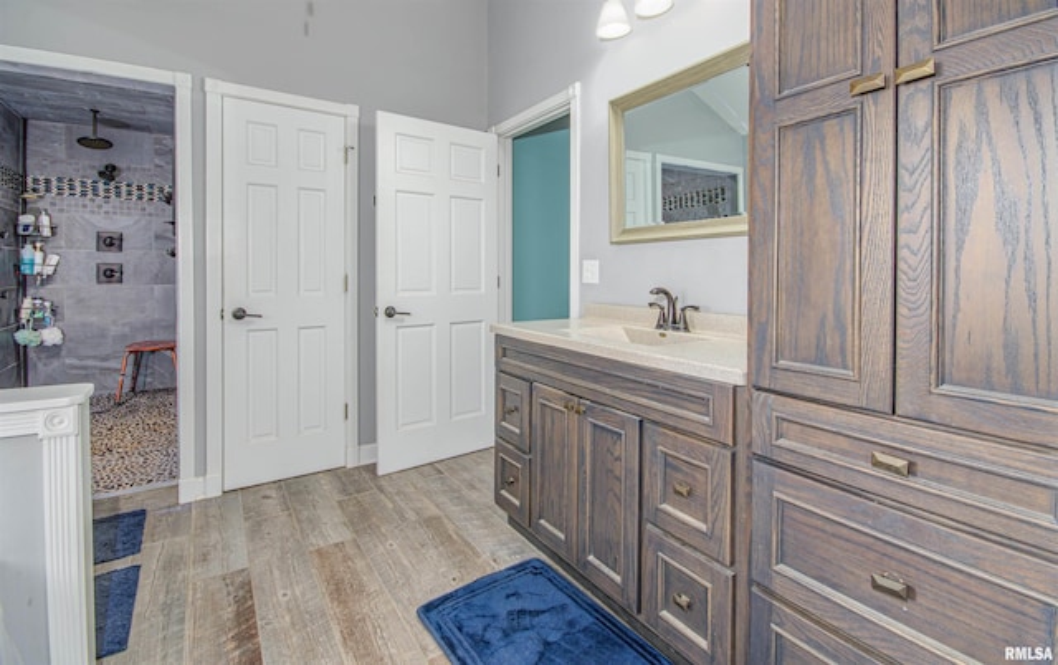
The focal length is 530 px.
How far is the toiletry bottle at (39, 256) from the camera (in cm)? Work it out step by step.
Endpoints: (39, 241), (38, 274)
Physical span ≈ 29.9 cm
Span in pixels = √((39 - 38)² + (274 - 241)²) = 33 px
Distance = focal length · physical span / span in pixels = 530 · 29.9 / 33 = 480.2 cm
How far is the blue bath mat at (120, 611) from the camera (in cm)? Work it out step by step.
Endpoints: (117, 569), (117, 654)
Physical span ≈ 29.2 cm
Span in pixels = 654 - 569 = 85 px
Distance = focal length · physical span / span in pixels = 530 · 29.2 / 85 = 182.1 cm
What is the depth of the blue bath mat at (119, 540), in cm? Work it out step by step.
Endpoints: (146, 510), (95, 564)
Physical span ≈ 32.9 cm
Span in pixels = √((146 - 95)² + (564 - 510)²) = 74 px
Distance = focal length · physical span / span in pixels = 530 · 32.9 / 74 = 235.6 cm
